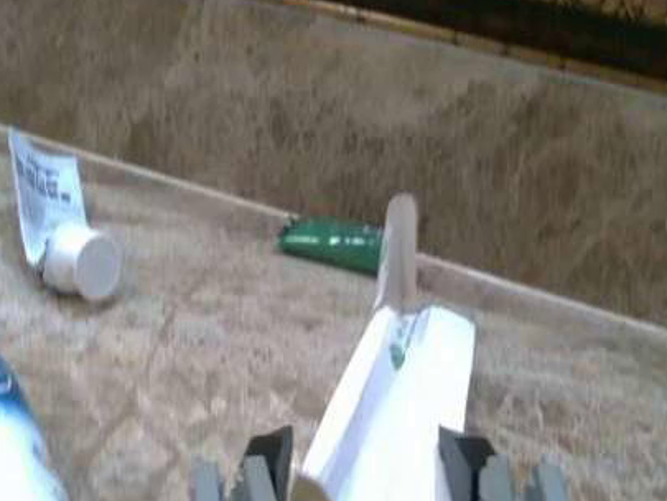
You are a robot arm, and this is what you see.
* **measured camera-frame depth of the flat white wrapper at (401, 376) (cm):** 26.0
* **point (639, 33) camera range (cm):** 33.6
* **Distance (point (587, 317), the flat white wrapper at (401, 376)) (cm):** 19.7
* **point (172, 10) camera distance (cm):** 43.5
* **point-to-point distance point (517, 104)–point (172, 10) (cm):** 27.3
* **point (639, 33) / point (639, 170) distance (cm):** 6.8
